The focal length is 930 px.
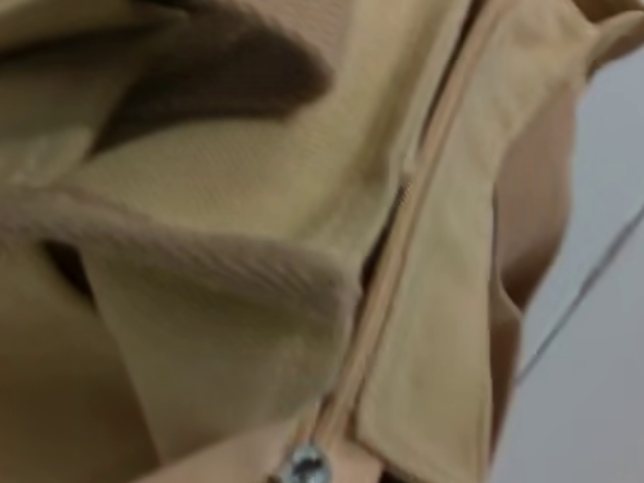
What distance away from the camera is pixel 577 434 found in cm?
48.0

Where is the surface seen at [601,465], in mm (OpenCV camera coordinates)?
(138, 111, 470)

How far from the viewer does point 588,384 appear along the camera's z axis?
1.595 feet

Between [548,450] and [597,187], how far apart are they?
14.4cm

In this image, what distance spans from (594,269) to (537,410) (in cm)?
8.1

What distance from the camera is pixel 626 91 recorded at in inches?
20.70

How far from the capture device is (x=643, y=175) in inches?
19.92

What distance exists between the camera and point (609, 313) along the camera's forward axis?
0.492 metres

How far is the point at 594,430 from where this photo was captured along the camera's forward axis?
477mm

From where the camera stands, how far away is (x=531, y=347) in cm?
50.6

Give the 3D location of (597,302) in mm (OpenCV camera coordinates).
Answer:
(144, 32, 498)

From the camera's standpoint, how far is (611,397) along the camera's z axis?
1.568ft

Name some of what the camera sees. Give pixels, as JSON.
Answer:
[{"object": "bag", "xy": [204, 169]}]
